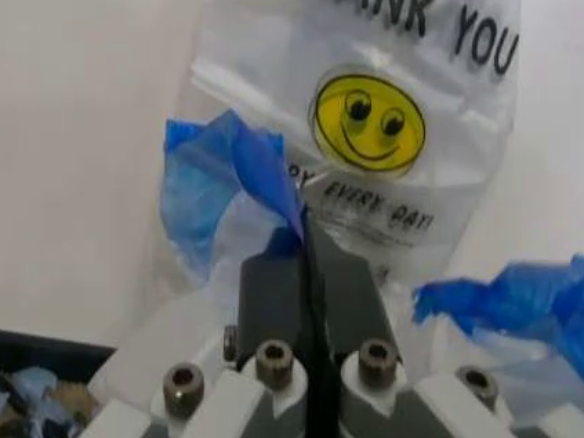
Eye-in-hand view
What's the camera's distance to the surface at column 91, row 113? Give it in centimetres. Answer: 39.2 cm
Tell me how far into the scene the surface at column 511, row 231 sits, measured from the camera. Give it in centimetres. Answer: 60.9 cm
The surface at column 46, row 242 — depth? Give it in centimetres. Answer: 43.8 cm
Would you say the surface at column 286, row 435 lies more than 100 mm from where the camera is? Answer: No
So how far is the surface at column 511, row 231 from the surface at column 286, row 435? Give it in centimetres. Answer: 60.1 cm
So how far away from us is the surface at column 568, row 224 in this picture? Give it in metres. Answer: 0.632 m
